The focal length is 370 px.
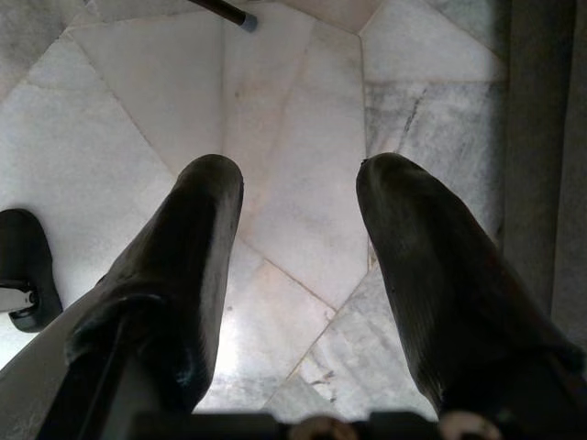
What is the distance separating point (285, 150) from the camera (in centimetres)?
63.9

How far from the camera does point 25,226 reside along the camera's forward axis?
58.0 cm

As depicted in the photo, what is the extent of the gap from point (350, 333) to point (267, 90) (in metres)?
0.458

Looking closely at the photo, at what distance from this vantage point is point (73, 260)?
0.596 meters

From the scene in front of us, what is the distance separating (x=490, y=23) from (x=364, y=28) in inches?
9.55

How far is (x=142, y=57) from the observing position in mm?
598

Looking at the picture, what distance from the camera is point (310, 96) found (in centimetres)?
63.9

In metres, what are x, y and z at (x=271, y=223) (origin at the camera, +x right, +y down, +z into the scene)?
(-0.034, 0.020, 0.642)

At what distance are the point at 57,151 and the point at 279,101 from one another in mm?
368

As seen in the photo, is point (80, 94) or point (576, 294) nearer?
point (576, 294)

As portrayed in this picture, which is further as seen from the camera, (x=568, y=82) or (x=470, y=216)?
(x=568, y=82)

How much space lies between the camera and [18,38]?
0.573 m

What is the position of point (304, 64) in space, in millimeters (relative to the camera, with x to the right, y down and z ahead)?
(23, -254, 634)

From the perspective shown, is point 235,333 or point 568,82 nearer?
point 568,82

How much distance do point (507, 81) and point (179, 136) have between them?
0.609 m

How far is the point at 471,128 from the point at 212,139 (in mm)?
475

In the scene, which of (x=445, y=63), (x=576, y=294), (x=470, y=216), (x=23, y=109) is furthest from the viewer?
(x=445, y=63)

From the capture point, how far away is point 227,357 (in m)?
0.652

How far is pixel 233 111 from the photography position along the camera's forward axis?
62.3cm

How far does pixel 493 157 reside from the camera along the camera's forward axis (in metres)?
0.692

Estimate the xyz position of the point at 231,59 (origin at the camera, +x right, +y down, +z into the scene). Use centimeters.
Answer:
(-10.1, -25.6, 61.7)

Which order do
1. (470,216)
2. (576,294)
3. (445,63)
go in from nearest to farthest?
(470,216) < (576,294) < (445,63)

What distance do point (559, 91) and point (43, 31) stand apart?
29.93 inches
